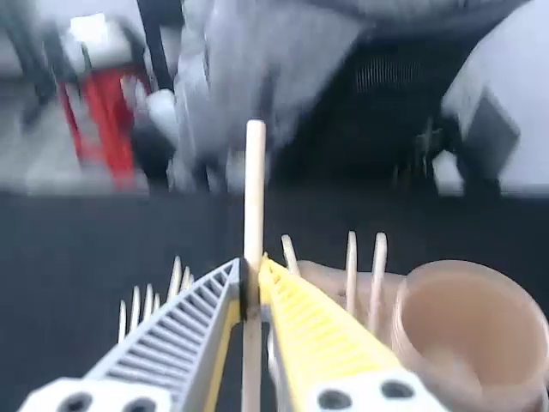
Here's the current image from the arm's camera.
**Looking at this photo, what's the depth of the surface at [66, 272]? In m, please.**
0.485

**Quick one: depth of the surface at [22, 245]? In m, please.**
0.521

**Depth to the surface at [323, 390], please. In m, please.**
0.074

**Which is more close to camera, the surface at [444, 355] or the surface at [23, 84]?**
surface at [444, 355]

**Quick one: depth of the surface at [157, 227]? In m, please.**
0.540

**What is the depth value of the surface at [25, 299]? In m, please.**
0.457

